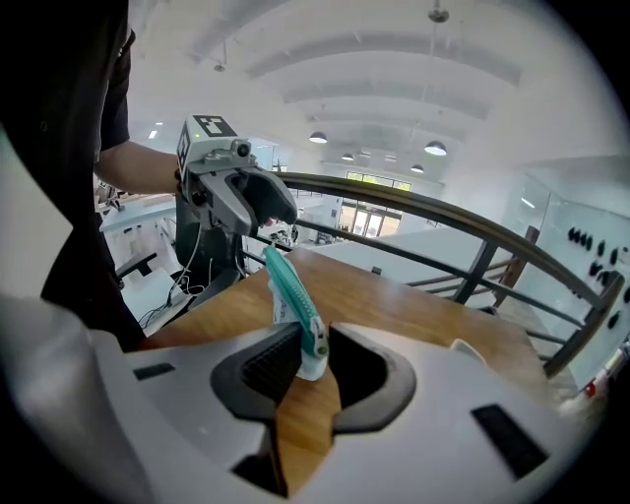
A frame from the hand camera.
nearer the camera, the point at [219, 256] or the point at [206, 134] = The point at [206, 134].
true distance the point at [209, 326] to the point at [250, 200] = 9.9 in.
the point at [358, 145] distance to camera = 211.5 in.
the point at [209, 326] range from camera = 9.1 in.
